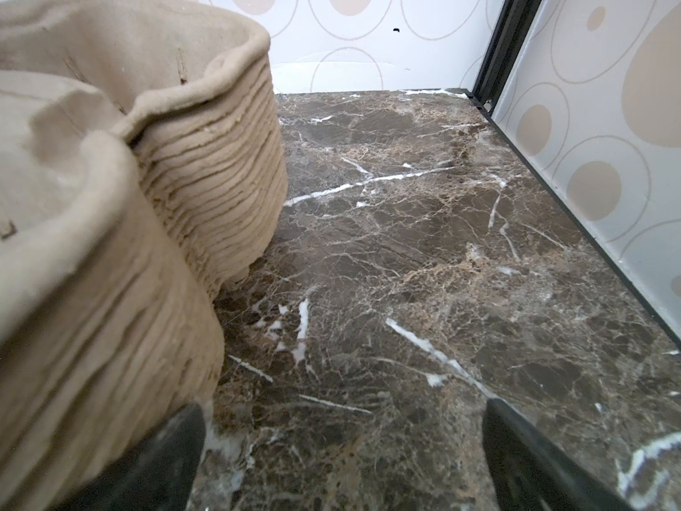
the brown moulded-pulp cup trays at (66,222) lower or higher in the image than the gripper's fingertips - Higher.
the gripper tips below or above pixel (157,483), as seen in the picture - Above.
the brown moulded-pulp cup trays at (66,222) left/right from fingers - Left 5.1 cm.
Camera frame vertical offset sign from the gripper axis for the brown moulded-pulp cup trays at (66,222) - Up.
